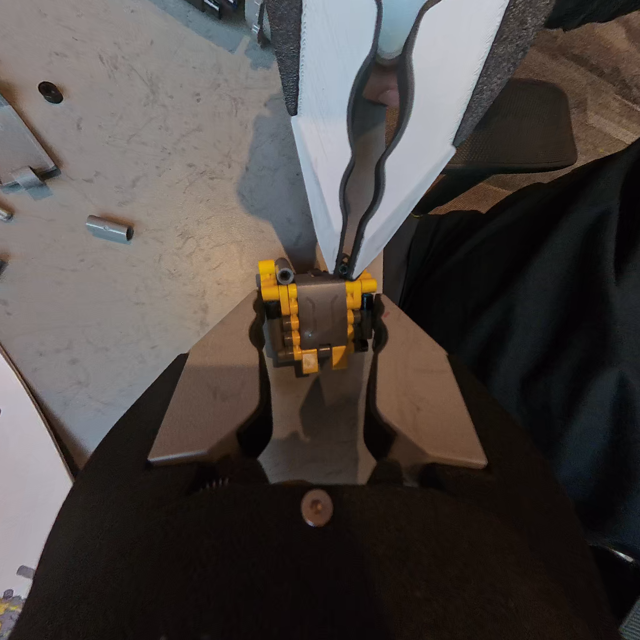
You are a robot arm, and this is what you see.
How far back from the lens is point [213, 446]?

2.5in

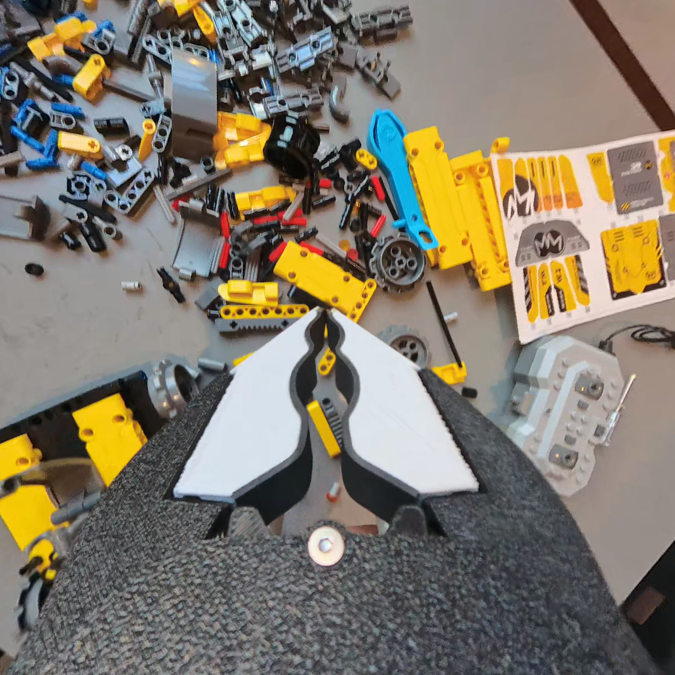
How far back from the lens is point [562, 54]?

9.6in

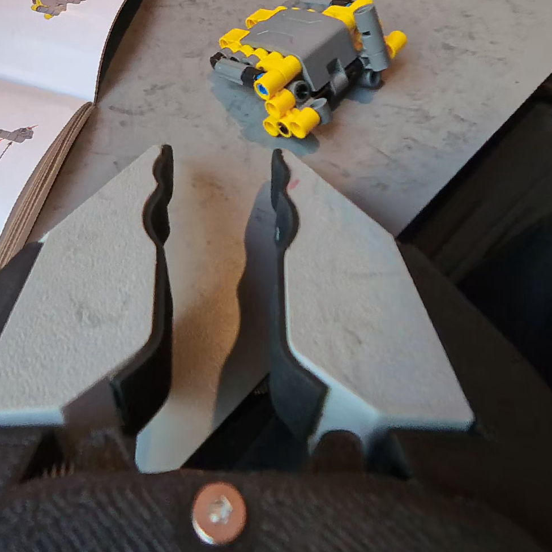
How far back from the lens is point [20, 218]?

5.4in

